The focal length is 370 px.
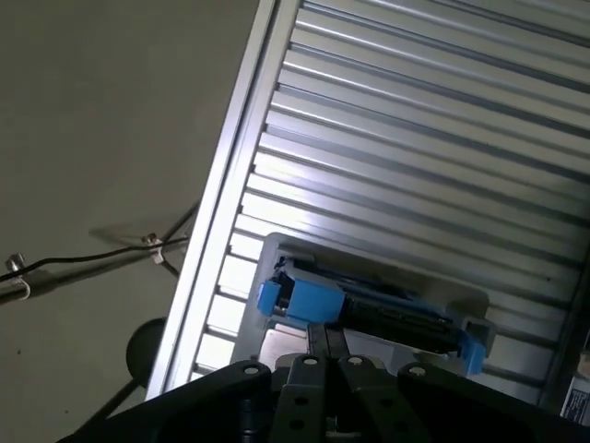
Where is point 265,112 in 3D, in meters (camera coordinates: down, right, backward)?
(-0.107, -0.027, -0.342)

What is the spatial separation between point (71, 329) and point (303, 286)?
1255 millimetres

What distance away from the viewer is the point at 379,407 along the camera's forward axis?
80mm

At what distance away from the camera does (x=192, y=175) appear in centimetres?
114.6

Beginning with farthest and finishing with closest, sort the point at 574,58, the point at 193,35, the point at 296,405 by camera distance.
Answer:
the point at 193,35 → the point at 574,58 → the point at 296,405

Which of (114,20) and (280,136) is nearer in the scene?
(280,136)

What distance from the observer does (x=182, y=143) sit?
114.7cm

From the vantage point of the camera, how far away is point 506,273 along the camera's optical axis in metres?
0.34

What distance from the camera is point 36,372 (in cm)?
116.8

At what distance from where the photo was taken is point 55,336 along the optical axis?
3.827ft

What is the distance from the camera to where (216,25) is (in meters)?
1.14

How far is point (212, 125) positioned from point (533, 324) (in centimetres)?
102.4

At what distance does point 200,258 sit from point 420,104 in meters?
0.25

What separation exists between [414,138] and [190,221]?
0.90 meters

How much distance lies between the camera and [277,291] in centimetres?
18.4

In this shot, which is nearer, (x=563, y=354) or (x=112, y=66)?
(x=563, y=354)

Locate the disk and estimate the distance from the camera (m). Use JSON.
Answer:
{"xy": [369, 309], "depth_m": 0.189}

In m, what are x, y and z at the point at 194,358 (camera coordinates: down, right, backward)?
(0.125, -0.095, -0.345)
